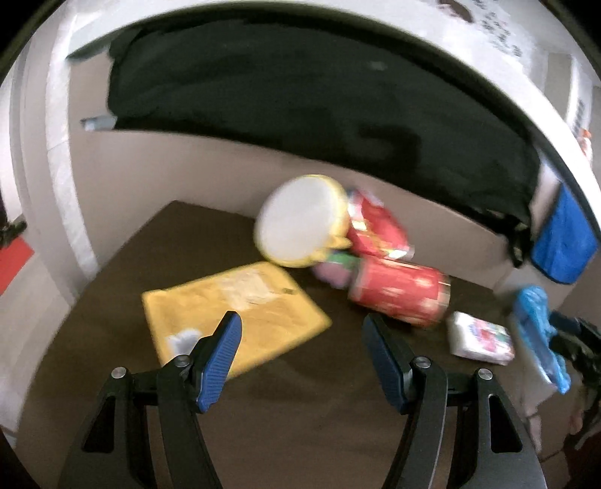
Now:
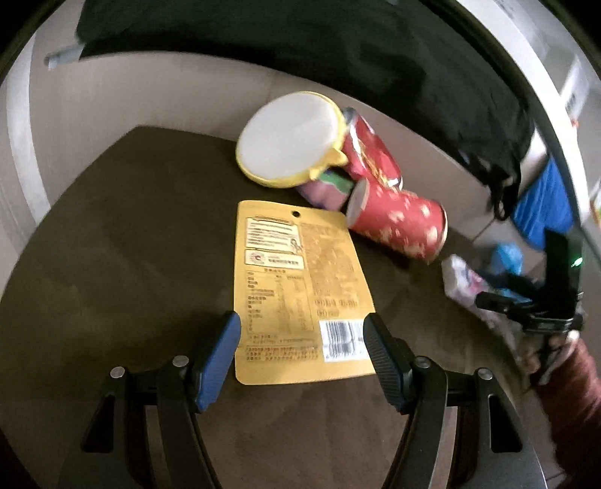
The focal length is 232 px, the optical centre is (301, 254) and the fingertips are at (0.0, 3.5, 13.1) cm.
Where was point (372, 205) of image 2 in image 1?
[372, 283]
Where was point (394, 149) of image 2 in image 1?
[401, 216]
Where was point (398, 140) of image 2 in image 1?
[405, 206]
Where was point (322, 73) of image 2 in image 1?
[326, 154]
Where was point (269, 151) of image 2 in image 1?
[282, 234]
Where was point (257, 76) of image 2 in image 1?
[270, 158]
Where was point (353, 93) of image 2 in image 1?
[357, 167]
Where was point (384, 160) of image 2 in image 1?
[390, 232]
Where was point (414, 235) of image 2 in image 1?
[413, 305]
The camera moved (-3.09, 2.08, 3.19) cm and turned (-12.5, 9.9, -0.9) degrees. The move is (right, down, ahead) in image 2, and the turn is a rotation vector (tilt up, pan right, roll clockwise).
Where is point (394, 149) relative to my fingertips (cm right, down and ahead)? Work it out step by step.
Same point in image 1: (401, 216)
Lens distortion: too large to triangulate
Depth by eye ≈ 25.9 cm
Right of the camera ≈ 11.9 cm
Down from the camera ≈ -13.4 cm
From the fingertips = (right, down, depth) - fingertips = (11.9, -13.4, 25.9) - (0.0, 3.5, 13.1) = (11.9, -16.9, 12.8) cm
Would the fingertips close on that exact spot? no
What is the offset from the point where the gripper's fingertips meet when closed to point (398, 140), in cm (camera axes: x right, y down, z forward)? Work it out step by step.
Same point in image 1: (405, 206)
Lens distortion: too large to triangulate
Depth by eye ≈ 24.9 cm
Right of the camera ≈ 12.3 cm
Down from the camera ≈ -14.3 cm
From the fingertips = (right, down, depth) - fingertips = (12.3, -14.3, 24.9) - (0.0, 3.5, 13.1) = (12.3, -17.8, 11.8) cm
Would the fingertips close on that exact spot? no
